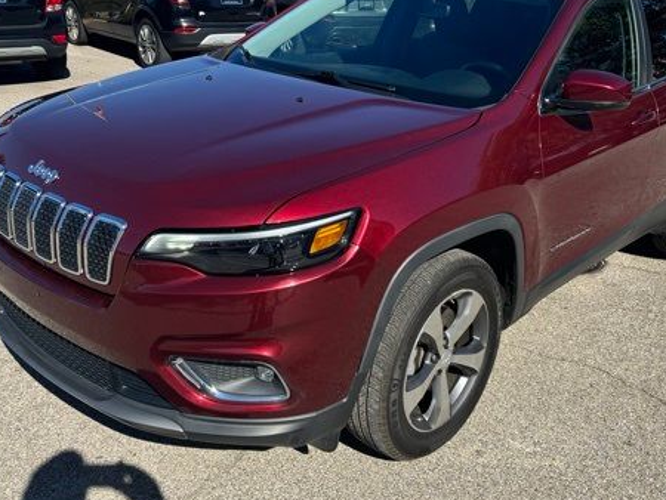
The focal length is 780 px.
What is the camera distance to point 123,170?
2.53 metres

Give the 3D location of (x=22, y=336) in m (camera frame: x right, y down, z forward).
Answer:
(-1.11, 0.31, 2.91)

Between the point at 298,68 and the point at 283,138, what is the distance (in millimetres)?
1014

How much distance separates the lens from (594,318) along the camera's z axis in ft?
13.4

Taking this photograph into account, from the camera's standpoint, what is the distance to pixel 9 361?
3498mm

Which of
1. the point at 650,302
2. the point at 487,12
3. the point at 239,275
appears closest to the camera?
the point at 239,275

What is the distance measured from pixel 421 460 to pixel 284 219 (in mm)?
1187

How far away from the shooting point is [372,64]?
3495 millimetres

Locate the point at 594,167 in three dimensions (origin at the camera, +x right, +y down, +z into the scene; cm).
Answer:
(116, -36, 339)

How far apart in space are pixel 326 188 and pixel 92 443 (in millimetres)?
1392

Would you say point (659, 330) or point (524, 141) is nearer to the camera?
point (524, 141)

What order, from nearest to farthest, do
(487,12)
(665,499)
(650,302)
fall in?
(665,499) → (487,12) → (650,302)

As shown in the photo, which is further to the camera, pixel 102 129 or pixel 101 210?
pixel 102 129

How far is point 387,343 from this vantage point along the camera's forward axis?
2.55 metres

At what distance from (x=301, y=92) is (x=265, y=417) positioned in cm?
141

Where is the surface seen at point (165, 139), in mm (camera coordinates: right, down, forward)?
(-581, -384, 2741)

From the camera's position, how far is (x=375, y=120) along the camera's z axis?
2834mm

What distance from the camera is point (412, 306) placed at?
2561 millimetres

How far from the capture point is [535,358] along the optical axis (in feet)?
12.0

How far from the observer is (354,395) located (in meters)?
2.53

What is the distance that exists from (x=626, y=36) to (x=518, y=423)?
1.97m

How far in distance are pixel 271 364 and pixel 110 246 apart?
600 mm

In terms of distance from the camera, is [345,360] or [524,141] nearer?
[345,360]
